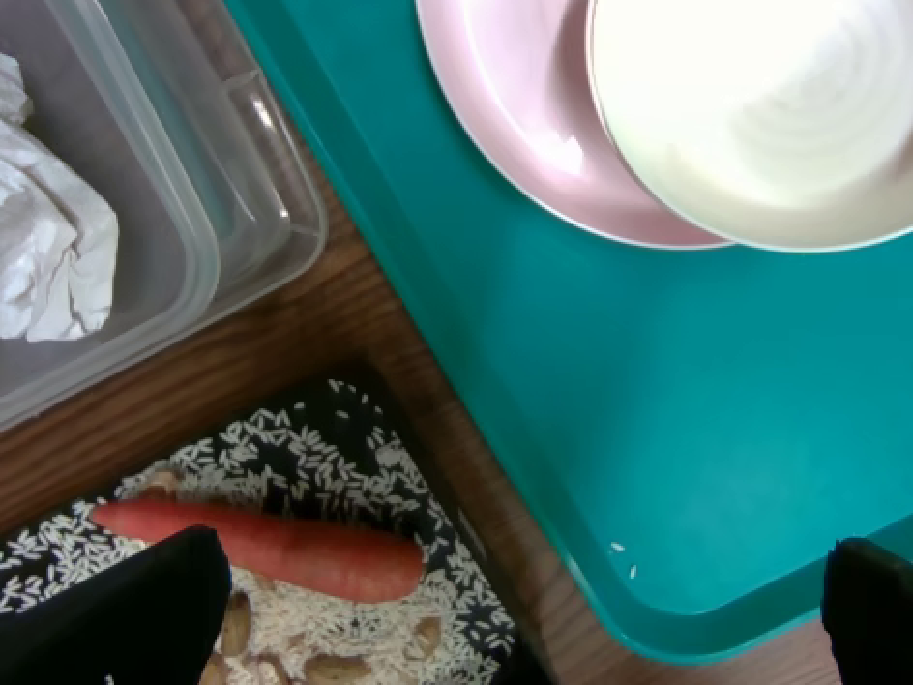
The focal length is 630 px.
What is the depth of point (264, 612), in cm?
27.5
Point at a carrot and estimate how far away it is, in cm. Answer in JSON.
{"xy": [353, 562], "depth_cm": 24.5}
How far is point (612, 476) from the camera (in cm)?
27.0
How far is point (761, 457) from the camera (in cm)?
27.0
